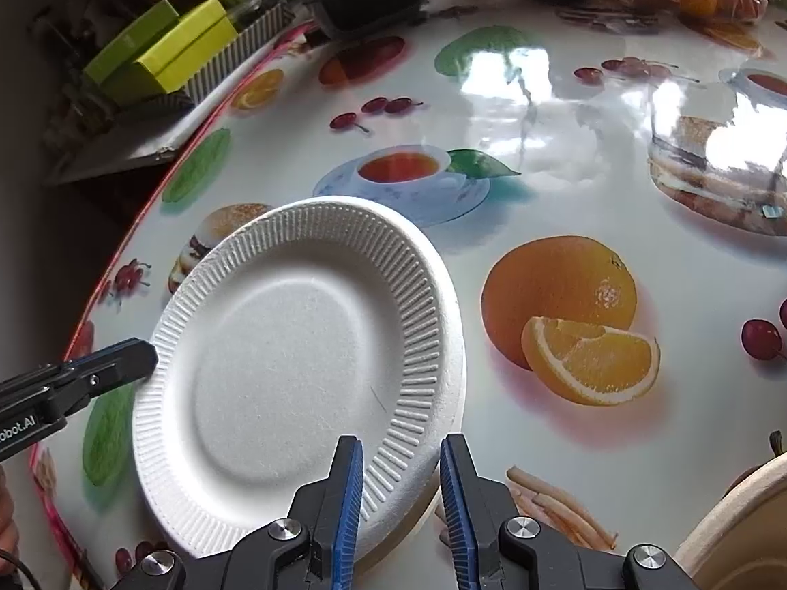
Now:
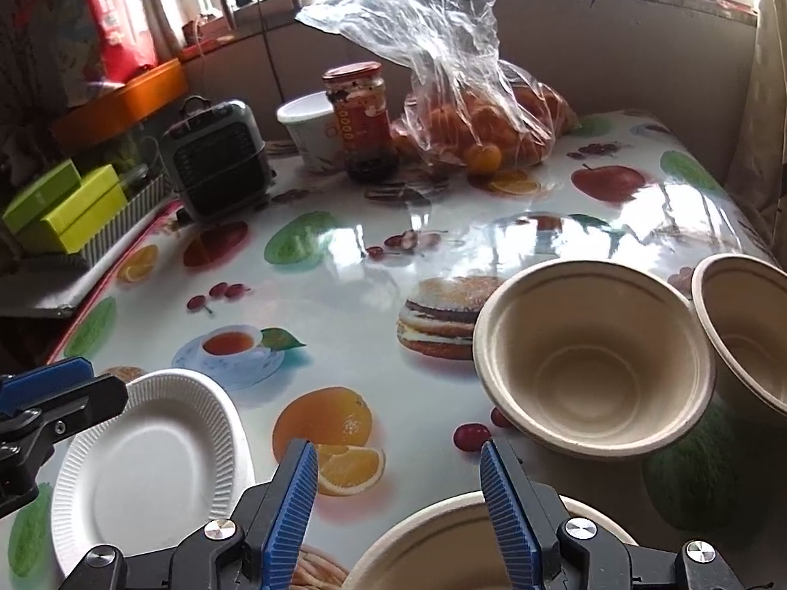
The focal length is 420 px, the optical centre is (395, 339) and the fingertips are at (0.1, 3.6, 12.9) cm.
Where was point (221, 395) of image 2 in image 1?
[411, 230]
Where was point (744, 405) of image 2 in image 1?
out of view
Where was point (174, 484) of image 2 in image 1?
[326, 365]
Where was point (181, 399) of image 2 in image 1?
[339, 238]
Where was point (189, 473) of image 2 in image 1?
[351, 349]
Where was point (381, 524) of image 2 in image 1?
[653, 455]
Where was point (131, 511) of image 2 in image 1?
[253, 404]
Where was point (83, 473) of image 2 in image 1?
[181, 349]
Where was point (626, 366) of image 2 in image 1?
out of view
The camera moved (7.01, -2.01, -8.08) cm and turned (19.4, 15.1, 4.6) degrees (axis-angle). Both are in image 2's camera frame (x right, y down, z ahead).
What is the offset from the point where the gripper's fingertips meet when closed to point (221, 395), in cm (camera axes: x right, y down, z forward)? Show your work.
Match in image 1: (411, 230)
Lens distortion: too large to triangulate
Depth ≈ 24.5 cm
Right of the camera ≈ -10.8 cm
Down from the camera ≈ 3.5 cm
From the fingertips = (right, down, depth) - fingertips = (-10.8, 3.5, 24.5) - (0.1, 3.6, 12.9) = (-10.9, -0.1, 11.6) cm
Is that point where the fingertips would close? no
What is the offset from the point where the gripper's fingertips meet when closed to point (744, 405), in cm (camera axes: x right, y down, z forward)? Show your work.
Match in image 1: out of view, so can't triangulate
Depth ≈ 16.0 cm
Right of the camera ≈ 18.1 cm
Down from the camera ≈ 3.4 cm
From the fingertips = (right, down, depth) - fingertips = (18.1, 3.4, 16.0) - (0.1, 3.6, 12.9) = (18.0, -0.2, 3.1) cm
Is that point where the fingertips would close? no
